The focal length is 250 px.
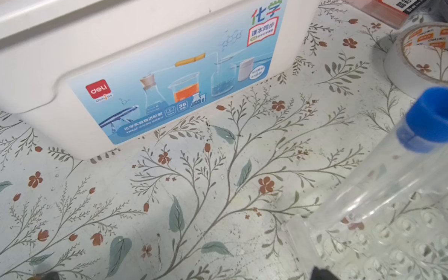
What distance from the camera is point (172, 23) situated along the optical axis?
0.561ft

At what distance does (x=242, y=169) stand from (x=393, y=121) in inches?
6.36

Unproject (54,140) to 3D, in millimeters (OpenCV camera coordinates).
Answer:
(-150, 0, 205)

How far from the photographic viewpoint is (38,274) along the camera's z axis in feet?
0.677

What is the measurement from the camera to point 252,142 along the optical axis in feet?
0.899

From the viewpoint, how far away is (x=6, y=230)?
222mm

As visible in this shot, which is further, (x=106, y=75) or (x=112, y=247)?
(x=112, y=247)

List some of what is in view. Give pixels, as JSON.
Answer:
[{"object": "clear rack", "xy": [411, 250]}]

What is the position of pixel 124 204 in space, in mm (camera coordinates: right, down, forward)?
(-99, 59, 239)

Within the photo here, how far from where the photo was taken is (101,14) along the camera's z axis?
0.451 feet

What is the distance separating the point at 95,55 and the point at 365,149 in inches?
10.05

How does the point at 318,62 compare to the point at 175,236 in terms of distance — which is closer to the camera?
the point at 175,236

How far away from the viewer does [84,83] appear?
0.564ft

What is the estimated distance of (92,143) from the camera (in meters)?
0.230

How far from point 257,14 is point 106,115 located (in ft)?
0.484

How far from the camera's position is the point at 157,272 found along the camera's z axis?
21.3cm

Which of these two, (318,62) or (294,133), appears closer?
(294,133)

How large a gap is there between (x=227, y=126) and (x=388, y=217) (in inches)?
6.31
